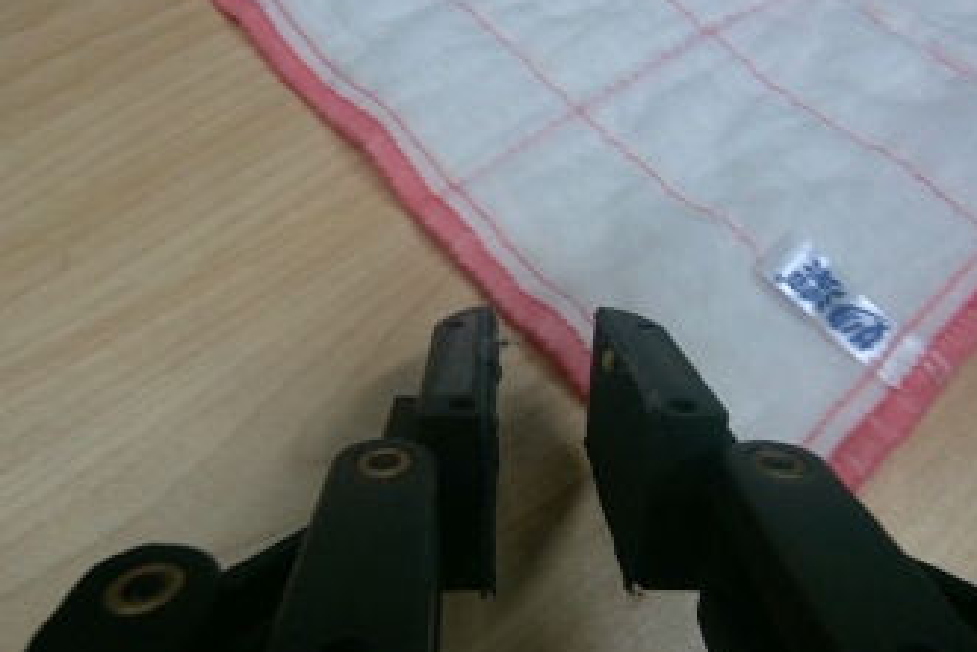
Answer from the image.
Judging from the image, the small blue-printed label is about one inch long.
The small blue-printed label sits five inches from the camera.
